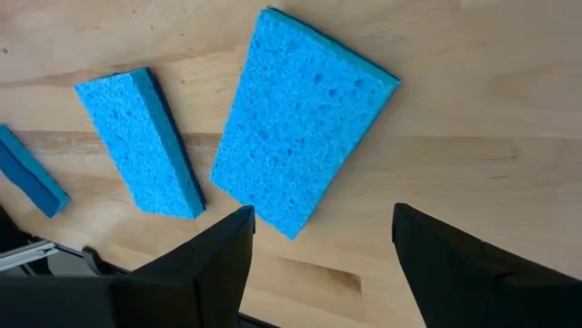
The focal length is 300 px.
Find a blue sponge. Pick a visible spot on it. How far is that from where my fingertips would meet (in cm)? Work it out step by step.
Where the fingertips would meet: pixel (320, 216), depth ≈ 10.9 cm
Blue sponge: pixel (314, 92), depth ≈ 12.0 cm
Forward = object depth - fingertip depth = 12.0 - 10.9 = 1.1 cm
Right of the fingertips ≈ -0.2 cm
Down from the fingertips ≈ -4.8 cm
Distance = √(forward² + right² + down²) = √(1.1² + (-0.2)² + (-4.8)²) = 4.9 cm
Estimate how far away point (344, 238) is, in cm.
17.5
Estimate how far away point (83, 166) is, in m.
0.28
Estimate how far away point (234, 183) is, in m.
0.17
